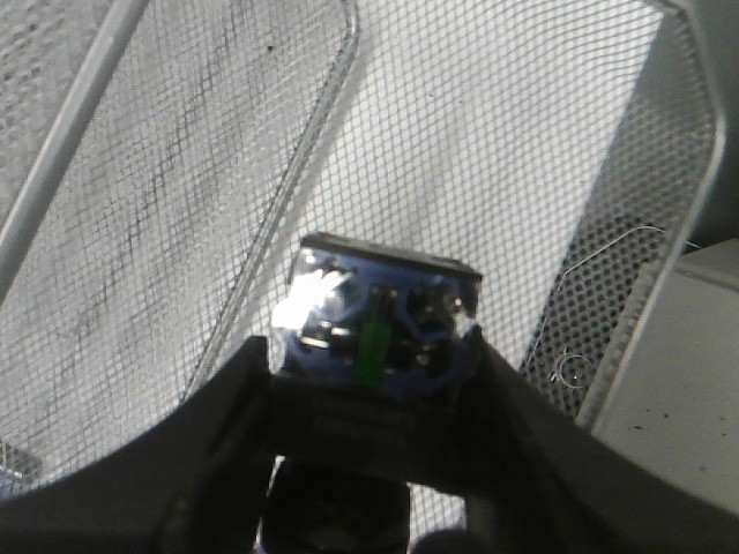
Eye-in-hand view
Which one is farther, camera-wise: the spot at pixel 334,391 or the spot at pixel 137,488? -> The spot at pixel 334,391
Give me the direct distance from the spot at pixel 522,140 to the spot at pixel 512,461. Give it in centimetres. -> Around 21.9 cm
Estimate the true distance between the spot at pixel 329,118 and the spot at pixel 118,453. Give it in centimetres. -> Around 22.5 cm
Which lies at the greater depth: the spot at pixel 718,98 or the spot at pixel 522,140? -> The spot at pixel 522,140
